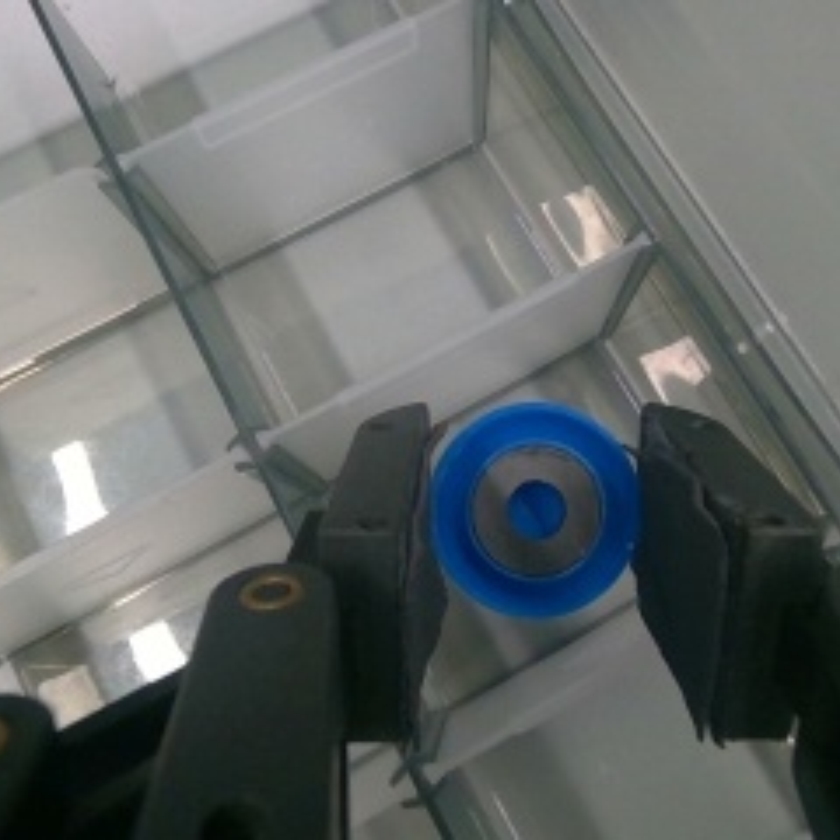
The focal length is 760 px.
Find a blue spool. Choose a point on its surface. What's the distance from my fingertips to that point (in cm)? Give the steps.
Where the fingertips would meet: pixel (528, 464), depth ≈ 11.2 cm
Blue spool: pixel (533, 428), depth ≈ 9.1 cm
Ahead = object depth − fingertip depth = 9.1 − 11.2 = -2.1 cm
Right of the fingertips ≈ -0.1 cm
Down from the fingertips ≈ -0.5 cm
Straight-line distance = √(ahead² + right² + down²) = √((-2.1)² + (-0.1)² + (-0.5)²) = 2.2 cm
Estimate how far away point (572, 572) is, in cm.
9.2
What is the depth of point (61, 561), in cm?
10.3
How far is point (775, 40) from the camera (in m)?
0.160
